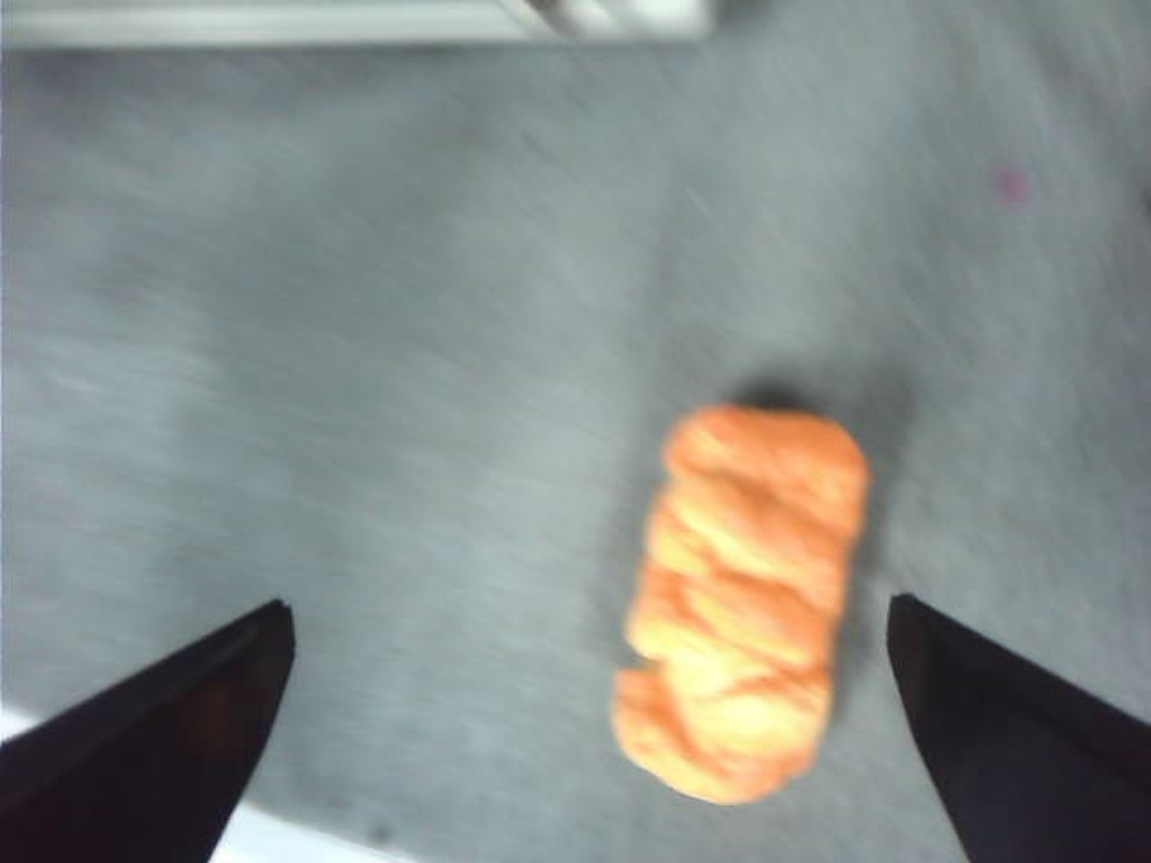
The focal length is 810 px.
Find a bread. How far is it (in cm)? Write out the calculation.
Pixel: (741, 603)
Endpoints: (706, 799), (771, 410)
Size in pixels = √((771 - 706)² + (799 - 410)²) = 394 px
Physical size ≈ 10.8 cm
Distance = focal length · physical size / size in pixels = 810 · 10.8 / 394 = 22.2 cm
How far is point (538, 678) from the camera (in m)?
0.274
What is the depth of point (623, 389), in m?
0.277
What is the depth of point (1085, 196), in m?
0.238
